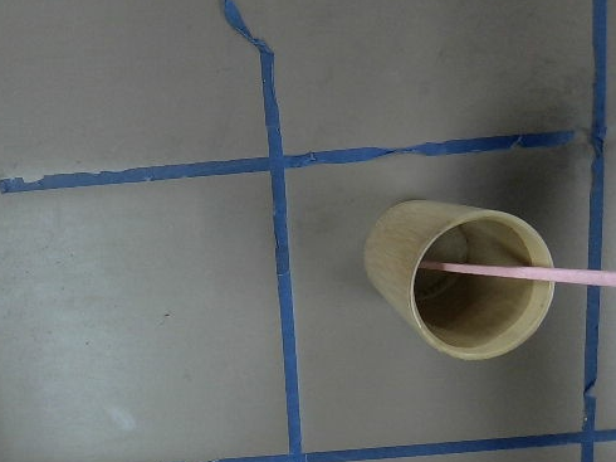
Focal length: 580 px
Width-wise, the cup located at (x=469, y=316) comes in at 0.082 meters.
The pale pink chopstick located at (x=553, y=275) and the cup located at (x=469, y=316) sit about 0.077 meters from each other.
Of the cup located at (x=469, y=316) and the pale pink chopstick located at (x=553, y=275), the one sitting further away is the cup.
